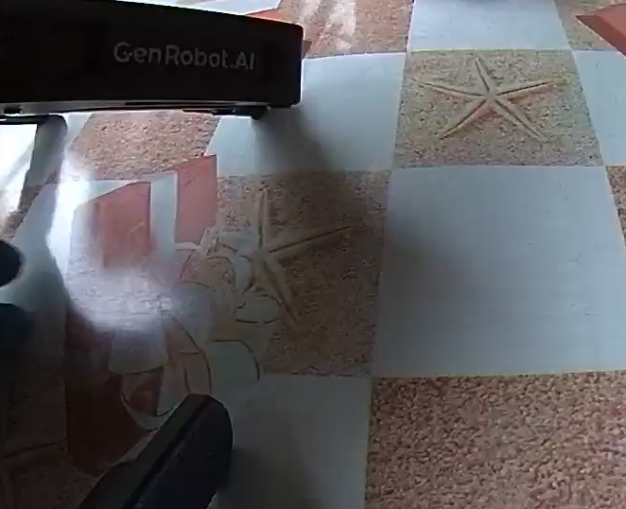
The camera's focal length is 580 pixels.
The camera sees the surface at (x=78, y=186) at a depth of 193 mm.
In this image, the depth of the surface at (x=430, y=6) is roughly 232 mm.
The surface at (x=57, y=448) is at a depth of 129 mm.
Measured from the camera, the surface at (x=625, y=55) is 183 mm away.
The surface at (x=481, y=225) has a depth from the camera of 146 mm.
